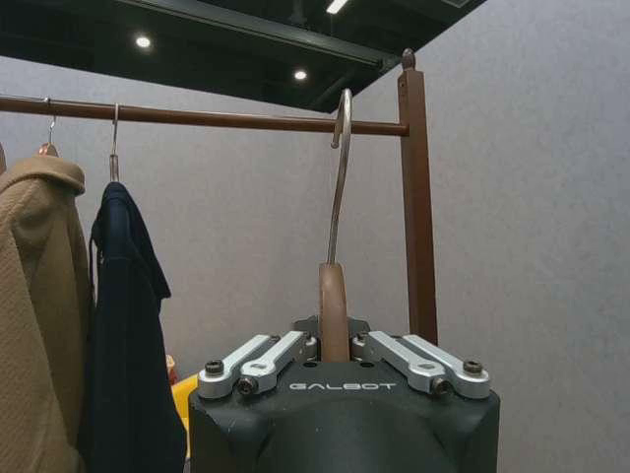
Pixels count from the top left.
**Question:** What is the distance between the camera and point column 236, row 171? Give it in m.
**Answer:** 1.30

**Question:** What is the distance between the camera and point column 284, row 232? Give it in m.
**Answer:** 1.37

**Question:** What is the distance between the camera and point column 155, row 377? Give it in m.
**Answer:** 0.41

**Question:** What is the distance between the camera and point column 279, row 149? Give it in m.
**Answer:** 1.36

